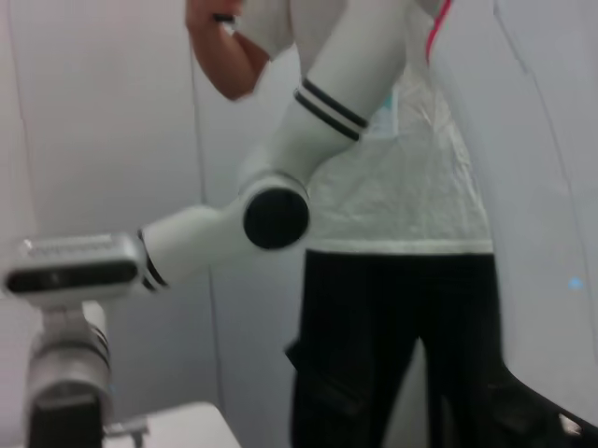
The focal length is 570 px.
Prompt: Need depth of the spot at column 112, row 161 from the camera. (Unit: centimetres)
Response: Approximately 101.5 centimetres

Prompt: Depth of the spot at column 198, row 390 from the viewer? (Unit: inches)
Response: Approximately 44.8 inches

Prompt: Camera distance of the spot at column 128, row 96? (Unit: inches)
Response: Approximately 40.3 inches

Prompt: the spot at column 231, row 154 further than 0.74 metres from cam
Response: Yes

